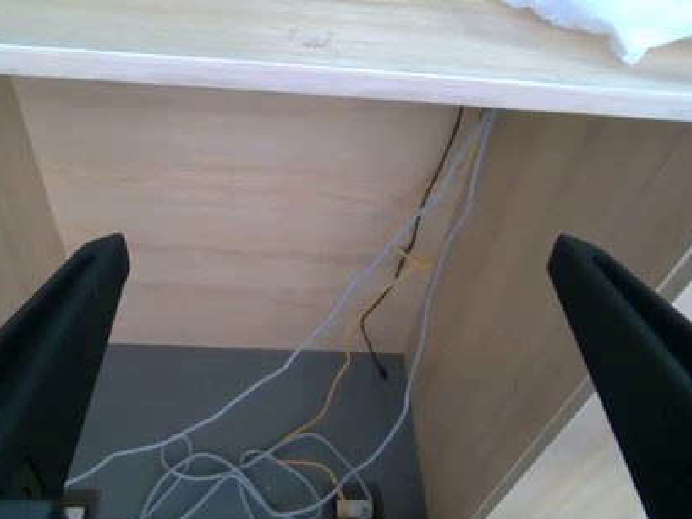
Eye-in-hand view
What depth would a depth sensor at the camera report for the spot at pixel <364, 166>?
About 100.8 centimetres
Camera-to-spot at pixel <154, 240> range?
About 110.3 centimetres
Depth reading at the spot at pixel <24, 156>?
About 90.5 centimetres
camera-to-spot at pixel <340, 352> minus camera-to-spot at pixel <334, 176>?
About 35.4 centimetres
Tell me the distance from the viewpoint to the spot at pixel <477, 163>.
About 96.5 centimetres
does the spot at pixel <510, 200> exceed 40 centimetres in distance from the camera
Yes
I need the actual distance from the spot at pixel <364, 166> to the spot at pixel <154, 240>, not the on-screen one.
About 44.0 centimetres
How far would I have to move to get from the spot at pixel <510, 200> to the spot at pixel <24, 156> in a straight line?
About 77.9 centimetres
